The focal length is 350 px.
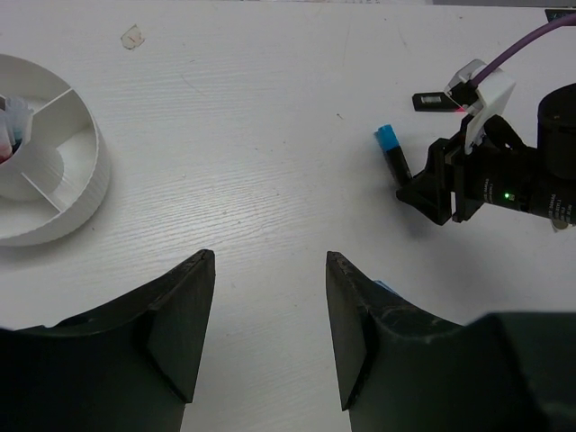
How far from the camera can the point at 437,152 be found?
352 millimetres

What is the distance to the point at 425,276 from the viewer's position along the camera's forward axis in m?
0.468

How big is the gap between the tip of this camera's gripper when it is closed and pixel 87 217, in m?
0.257

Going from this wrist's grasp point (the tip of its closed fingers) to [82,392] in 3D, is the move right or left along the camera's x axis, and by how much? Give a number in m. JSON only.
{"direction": "left", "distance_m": 0.028}

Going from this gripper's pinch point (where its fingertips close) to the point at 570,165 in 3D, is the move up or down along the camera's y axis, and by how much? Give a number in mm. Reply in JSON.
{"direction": "up", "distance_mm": 59}

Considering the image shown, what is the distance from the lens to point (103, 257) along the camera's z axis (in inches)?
14.15

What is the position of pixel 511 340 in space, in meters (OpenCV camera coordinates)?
(0.021, 0.011, 0.032)

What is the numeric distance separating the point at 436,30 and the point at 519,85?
175mm

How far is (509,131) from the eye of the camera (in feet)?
1.123

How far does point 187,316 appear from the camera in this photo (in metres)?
0.108

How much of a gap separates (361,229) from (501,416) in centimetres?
42.6

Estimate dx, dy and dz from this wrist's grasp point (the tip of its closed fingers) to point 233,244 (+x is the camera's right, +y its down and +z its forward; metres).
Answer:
(-0.049, 0.012, 0.251)

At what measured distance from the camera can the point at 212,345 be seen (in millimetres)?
376

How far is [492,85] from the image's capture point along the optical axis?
315mm

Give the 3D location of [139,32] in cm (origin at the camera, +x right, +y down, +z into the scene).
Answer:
(-16.6, -21.8, 40.8)

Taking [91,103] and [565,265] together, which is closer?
[91,103]

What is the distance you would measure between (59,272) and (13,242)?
61 millimetres

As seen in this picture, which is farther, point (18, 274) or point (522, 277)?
point (522, 277)

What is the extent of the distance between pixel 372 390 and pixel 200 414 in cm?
35.4

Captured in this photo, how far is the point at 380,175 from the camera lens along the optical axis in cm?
47.4

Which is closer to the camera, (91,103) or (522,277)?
(91,103)

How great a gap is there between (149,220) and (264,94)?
0.207 m

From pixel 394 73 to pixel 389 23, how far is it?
0.080 meters

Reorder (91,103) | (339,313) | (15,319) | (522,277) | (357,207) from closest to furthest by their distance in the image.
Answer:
(339,313)
(15,319)
(91,103)
(357,207)
(522,277)

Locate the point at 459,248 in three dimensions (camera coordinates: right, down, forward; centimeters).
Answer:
(25.0, 4.1, 49.3)

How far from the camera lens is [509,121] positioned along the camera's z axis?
0.564m

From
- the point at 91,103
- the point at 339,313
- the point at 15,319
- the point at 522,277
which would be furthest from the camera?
the point at 522,277
